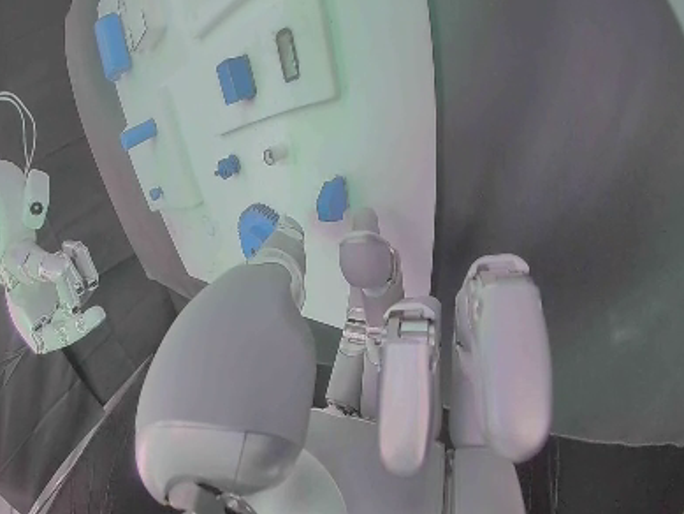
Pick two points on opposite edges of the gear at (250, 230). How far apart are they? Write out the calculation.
Actual size ≈ 4.0 cm
Edges: (241, 244), (268, 207)
Size in pixels = sqrt((268 - 241)^2 + (244 - 207)^2) = 46 px
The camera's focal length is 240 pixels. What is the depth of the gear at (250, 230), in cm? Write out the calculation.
Depth = focal length * actual size / size in pixels = 240 * 4.0 / 46 = 20.9 cm
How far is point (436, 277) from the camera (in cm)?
15.2
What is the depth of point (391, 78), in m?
0.10
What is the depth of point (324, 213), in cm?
13.9
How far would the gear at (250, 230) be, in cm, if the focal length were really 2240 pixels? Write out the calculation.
Depth = focal length * actual size / size in pixels = 2240 * 4.0 / 46 = 194.8 cm
